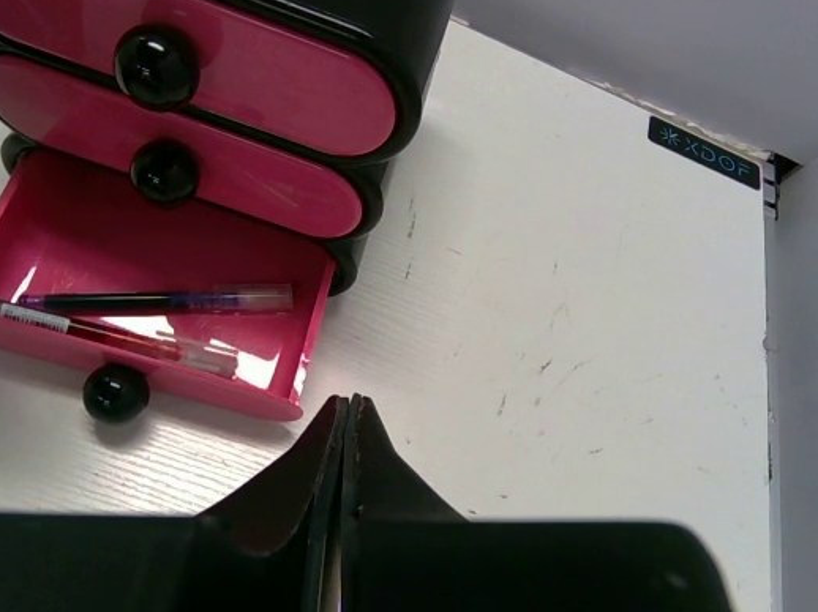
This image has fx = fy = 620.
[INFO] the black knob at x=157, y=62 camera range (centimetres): 22
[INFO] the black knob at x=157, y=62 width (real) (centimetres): 3
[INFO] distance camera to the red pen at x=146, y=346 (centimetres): 30
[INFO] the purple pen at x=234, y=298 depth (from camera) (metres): 0.34
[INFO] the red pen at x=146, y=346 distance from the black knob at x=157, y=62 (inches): 5
